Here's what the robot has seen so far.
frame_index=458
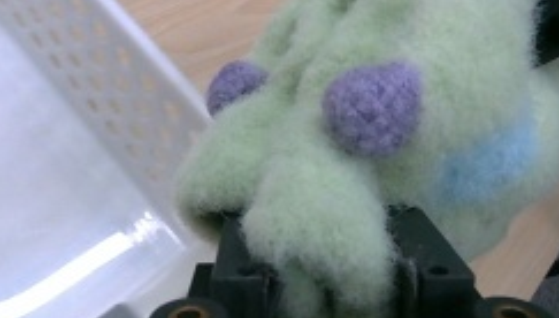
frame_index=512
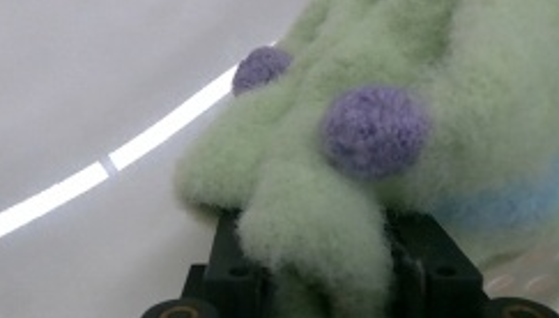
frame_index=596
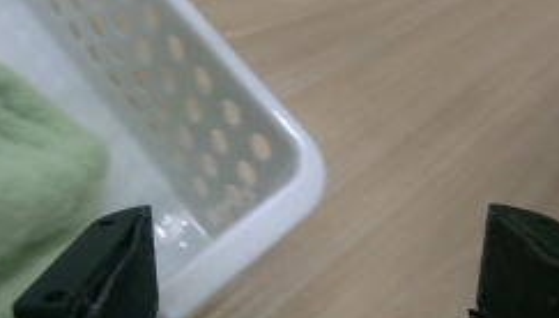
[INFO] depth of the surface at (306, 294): 21.0 centimetres.
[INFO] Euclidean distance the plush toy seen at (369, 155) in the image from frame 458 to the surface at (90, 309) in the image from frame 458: 17.1 centimetres.
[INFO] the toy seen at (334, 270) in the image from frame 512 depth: 7.9 centimetres.
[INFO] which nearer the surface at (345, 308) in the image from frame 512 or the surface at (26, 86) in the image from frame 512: The surface at (345, 308) in the image from frame 512.
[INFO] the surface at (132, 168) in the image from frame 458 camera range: 23.6 centimetres.
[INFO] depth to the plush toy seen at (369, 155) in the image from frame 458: 7.8 centimetres.
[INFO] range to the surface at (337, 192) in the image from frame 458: 7.5 centimetres.
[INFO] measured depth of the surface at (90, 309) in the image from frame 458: 20.6 centimetres.
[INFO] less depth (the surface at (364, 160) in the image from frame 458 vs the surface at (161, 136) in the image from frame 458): The surface at (364, 160) in the image from frame 458.
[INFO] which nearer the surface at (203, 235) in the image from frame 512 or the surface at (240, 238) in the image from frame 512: The surface at (240, 238) in the image from frame 512.
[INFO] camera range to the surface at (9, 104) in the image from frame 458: 24.5 centimetres.
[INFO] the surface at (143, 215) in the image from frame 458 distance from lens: 23.5 centimetres.
